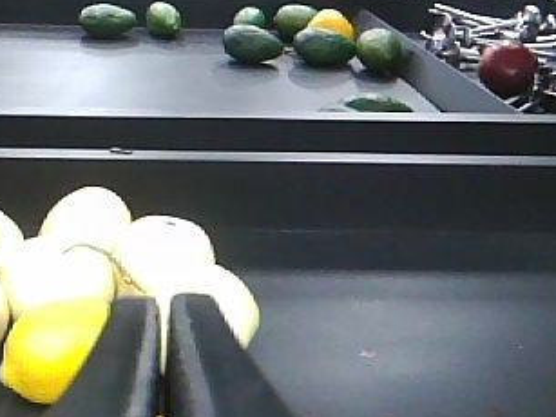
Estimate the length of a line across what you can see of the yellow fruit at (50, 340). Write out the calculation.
Physical span ≈ 6.6 cm
Endpoints: (21, 393), (73, 300)
Apparent span = √((73 − 21)² + (393 − 300)²) = 107 px
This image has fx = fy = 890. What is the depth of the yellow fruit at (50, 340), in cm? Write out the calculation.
Distance = focal length × physical span ÷ apparent span = 890 × 6.6 ÷ 107 = 54.9 cm
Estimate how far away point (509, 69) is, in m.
1.216
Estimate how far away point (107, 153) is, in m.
0.832
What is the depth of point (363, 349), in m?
0.656
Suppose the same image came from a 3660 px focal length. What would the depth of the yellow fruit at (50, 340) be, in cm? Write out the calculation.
Distance = focal length × physical span ÷ apparent span = 3660 × 6.6 ÷ 107 = 225.8 cm
